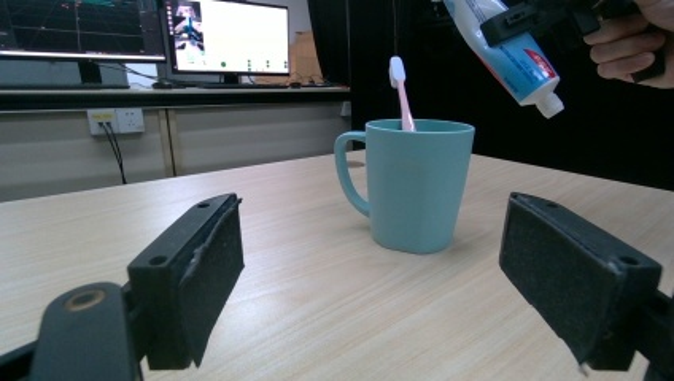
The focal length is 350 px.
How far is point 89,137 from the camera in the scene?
119.0cm

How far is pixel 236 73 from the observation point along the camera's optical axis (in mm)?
1751

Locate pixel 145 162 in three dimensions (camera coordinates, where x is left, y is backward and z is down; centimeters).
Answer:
(74.7, -133.9, -11.0)

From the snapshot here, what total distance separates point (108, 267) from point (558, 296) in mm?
289

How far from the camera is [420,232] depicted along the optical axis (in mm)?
274

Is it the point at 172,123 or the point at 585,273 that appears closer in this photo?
the point at 585,273

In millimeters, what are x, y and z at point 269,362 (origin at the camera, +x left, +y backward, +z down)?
(34, -173, 87)

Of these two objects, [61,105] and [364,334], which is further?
[61,105]

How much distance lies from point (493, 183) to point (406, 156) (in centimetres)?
28.7

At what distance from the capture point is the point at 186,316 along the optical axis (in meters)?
0.067

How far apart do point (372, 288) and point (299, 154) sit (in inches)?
62.72

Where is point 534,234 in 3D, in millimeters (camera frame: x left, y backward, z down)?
(-49, -85, 11)

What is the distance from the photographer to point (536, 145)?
38.36 inches

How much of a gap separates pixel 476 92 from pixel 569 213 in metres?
1.150

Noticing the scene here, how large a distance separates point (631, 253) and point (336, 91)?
142.3 cm

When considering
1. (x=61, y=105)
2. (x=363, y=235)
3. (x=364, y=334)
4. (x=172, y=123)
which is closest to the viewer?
(x=364, y=334)

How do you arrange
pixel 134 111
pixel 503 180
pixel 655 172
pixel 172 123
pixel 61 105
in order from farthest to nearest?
pixel 172 123
pixel 134 111
pixel 61 105
pixel 655 172
pixel 503 180

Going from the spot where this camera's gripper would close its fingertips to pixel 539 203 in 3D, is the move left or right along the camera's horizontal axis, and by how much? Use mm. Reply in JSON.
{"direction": "right", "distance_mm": 43}

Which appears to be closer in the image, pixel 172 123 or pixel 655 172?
pixel 655 172

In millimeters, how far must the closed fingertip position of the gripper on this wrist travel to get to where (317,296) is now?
131

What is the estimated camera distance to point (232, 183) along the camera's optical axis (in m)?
0.471

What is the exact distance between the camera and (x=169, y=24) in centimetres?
154.4

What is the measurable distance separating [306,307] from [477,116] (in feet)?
3.512

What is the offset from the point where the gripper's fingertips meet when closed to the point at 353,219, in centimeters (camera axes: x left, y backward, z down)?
(-0.7, -23.9, 2.2)

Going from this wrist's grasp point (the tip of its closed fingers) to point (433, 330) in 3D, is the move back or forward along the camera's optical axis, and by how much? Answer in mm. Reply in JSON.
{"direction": "forward", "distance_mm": 83}

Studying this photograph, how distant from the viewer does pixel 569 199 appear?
0.422m

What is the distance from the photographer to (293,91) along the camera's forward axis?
1.294 m
